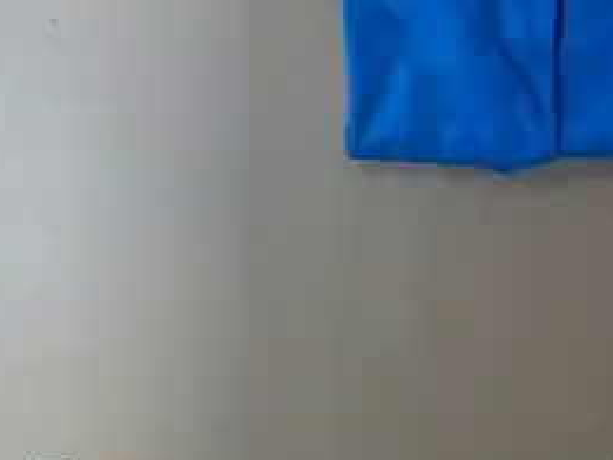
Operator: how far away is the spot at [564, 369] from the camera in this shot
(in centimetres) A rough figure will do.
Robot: 55 centimetres
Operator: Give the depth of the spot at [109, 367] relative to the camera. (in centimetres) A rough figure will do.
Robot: 59 centimetres
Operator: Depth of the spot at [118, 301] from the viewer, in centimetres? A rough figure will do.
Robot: 58 centimetres
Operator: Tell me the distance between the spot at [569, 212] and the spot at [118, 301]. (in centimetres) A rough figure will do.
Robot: 28 centimetres
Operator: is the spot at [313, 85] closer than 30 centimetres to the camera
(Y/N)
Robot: N
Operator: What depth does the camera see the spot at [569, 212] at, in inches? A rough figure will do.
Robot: 20 inches
